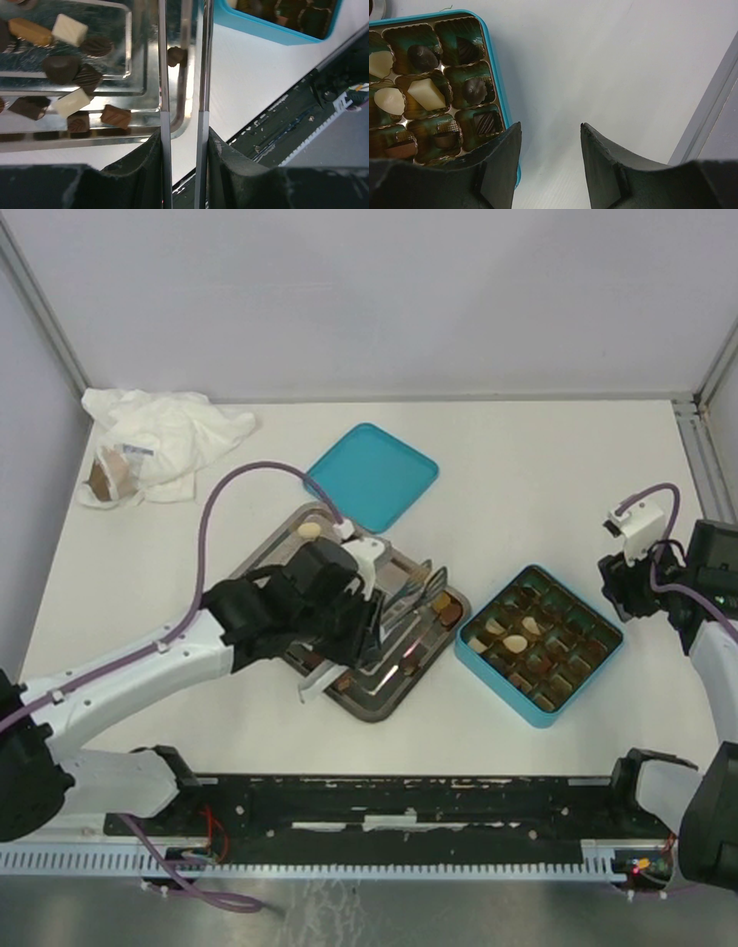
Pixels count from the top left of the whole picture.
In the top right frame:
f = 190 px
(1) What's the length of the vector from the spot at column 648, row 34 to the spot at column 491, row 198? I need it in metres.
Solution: 0.290 m.
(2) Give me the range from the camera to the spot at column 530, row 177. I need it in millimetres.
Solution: 241 mm.
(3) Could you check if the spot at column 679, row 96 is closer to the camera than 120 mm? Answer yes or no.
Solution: No.
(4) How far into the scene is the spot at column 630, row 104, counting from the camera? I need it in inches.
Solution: 10.5 in.
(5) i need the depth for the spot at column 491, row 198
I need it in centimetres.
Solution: 7.6 cm.
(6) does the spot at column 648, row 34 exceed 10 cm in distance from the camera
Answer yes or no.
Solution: Yes.
